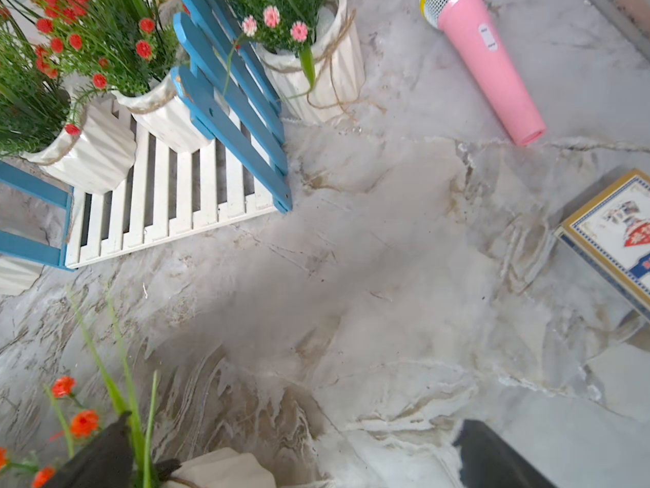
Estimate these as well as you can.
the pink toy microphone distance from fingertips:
33.7 centimetres
